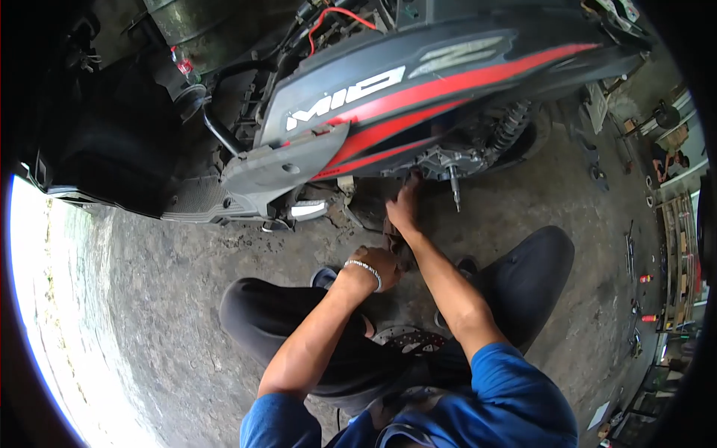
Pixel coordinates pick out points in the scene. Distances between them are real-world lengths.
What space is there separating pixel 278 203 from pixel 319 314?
257 mm

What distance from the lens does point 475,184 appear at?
0.786 m

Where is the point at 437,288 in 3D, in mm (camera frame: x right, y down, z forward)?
(133, 111, 393)

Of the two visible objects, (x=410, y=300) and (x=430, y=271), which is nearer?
(x=430, y=271)

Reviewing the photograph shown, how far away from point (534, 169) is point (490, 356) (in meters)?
0.943

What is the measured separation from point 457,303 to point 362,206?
50.1 cm

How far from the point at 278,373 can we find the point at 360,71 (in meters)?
0.382

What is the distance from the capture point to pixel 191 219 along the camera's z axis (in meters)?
0.480

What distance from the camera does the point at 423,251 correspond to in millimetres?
444

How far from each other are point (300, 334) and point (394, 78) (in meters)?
0.329

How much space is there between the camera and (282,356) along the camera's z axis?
0.931ft

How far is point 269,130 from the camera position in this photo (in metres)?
0.215

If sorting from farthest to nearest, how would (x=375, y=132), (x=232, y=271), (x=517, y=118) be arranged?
1. (x=232, y=271)
2. (x=517, y=118)
3. (x=375, y=132)

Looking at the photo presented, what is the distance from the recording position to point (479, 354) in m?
0.247

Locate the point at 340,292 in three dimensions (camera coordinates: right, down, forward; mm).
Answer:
(-34, 91, 310)

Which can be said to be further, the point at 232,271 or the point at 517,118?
the point at 232,271

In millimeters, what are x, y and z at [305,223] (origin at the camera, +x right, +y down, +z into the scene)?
(-198, -12, 759)

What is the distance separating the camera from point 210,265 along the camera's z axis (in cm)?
70.0

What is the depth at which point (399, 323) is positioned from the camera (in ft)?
2.374

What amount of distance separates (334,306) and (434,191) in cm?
62.7

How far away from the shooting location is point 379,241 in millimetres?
760

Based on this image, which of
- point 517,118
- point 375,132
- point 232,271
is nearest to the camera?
point 375,132
